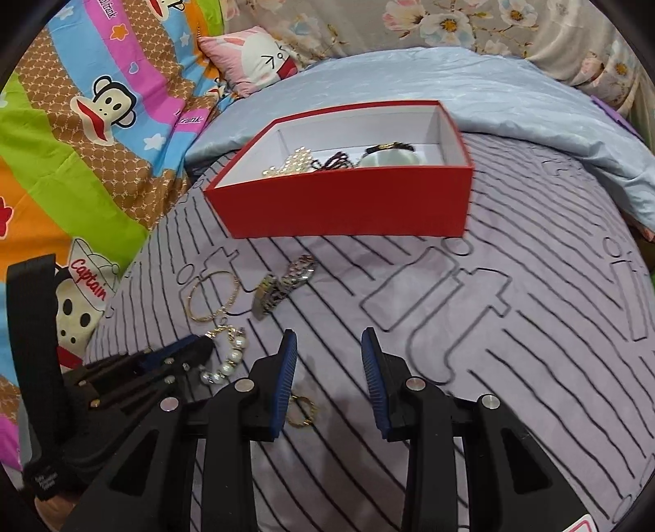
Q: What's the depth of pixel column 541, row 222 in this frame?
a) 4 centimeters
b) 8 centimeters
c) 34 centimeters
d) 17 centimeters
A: d) 17 centimeters
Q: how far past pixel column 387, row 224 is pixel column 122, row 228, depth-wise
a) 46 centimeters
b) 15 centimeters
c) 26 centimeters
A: b) 15 centimeters
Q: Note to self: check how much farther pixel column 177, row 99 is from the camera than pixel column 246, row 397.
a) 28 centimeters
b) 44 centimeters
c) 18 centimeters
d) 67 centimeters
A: b) 44 centimeters
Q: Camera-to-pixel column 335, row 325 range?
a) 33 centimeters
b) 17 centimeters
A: b) 17 centimeters
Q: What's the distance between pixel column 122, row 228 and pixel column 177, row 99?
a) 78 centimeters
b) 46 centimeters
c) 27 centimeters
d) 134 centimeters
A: b) 46 centimeters
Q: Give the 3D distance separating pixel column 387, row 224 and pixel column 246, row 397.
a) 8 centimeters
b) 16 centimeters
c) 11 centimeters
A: b) 16 centimeters
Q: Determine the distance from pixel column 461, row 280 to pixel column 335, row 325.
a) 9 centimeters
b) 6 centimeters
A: a) 9 centimeters
